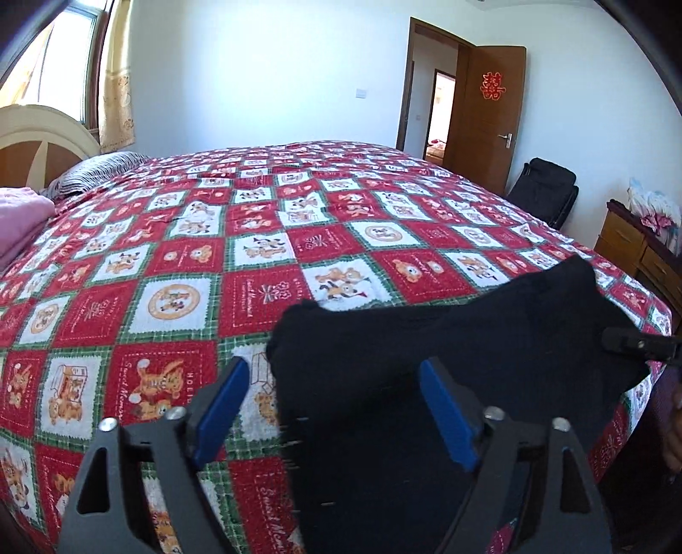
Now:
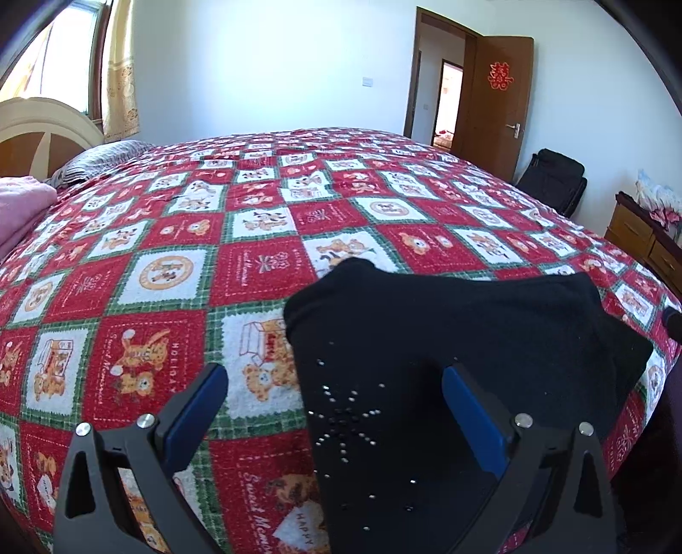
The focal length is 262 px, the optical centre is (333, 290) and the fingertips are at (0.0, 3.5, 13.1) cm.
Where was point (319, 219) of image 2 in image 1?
[317, 246]
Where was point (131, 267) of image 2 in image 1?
[138, 294]
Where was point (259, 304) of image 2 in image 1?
[265, 335]
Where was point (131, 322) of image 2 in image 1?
[144, 351]
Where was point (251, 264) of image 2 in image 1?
[255, 295]
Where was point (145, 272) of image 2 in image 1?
[153, 301]
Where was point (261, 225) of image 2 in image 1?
[261, 252]
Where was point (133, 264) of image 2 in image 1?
[140, 292]
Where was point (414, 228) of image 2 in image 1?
[407, 254]
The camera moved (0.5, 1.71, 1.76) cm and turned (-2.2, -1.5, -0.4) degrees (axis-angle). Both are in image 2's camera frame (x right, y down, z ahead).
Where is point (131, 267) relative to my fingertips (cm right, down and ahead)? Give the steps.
In image 1: (138, 294)
Lens distortion: too large to triangulate
Depth by eye ≈ 19.4 cm
Right of the camera ≈ -19.3 cm
Down from the camera ≈ -2.2 cm
From the fingertips = (right, down, depth) - fingertips = (-19.3, -2.2, 19.4) - (0.0, 3.5, 13.1) = (-19.3, -5.7, 6.3) cm
Between the fingers? no
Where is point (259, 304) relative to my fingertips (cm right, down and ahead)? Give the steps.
In image 1: (265, 335)
Lens distortion: too large to triangulate
Depth by eye ≈ 18.2 cm
Right of the camera ≈ -5.3 cm
Down from the camera ≈ 0.9 cm
From the fingertips = (right, down, depth) - fingertips = (-5.3, 0.9, 18.2) - (0.0, 3.5, 13.1) = (-5.3, -2.6, 5.1) cm
Between the fingers? no
